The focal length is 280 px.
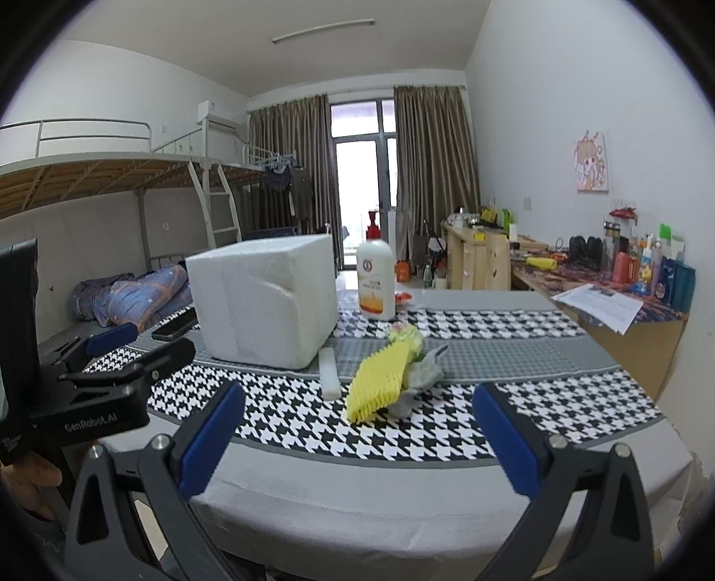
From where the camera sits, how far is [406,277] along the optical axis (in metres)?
3.457

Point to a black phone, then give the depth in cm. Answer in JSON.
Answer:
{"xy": [174, 329], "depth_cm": 48.0}

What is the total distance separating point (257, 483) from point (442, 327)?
38.1 cm

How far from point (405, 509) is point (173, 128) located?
369.2cm

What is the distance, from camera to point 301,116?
3.354 m

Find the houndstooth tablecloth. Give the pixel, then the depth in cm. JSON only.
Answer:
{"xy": [555, 406], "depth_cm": 24.1}

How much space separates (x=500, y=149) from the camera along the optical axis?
2.201 metres

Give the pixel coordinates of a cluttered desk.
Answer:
(626, 291)

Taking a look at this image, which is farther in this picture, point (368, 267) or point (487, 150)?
point (487, 150)

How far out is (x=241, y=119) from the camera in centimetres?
334.0

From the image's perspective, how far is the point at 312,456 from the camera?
0.223 metres

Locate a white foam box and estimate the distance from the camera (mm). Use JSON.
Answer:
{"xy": [266, 302], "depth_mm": 331}

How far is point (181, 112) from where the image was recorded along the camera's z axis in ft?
7.110

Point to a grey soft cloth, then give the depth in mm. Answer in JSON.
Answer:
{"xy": [422, 373], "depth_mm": 285}

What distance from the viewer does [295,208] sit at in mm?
3476

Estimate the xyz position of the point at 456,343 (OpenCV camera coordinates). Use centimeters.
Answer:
(15.3, 6.2, 40.8)

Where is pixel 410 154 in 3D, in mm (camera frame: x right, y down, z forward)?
(711, -2055, 3323)

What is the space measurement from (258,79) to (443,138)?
9.392 ft

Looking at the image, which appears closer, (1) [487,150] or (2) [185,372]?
(2) [185,372]

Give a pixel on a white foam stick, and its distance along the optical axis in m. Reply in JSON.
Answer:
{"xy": [329, 369], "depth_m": 0.350}

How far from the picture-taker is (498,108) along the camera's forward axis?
1975 millimetres

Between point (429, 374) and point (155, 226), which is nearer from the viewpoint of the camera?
point (429, 374)

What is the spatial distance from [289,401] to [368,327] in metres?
0.222
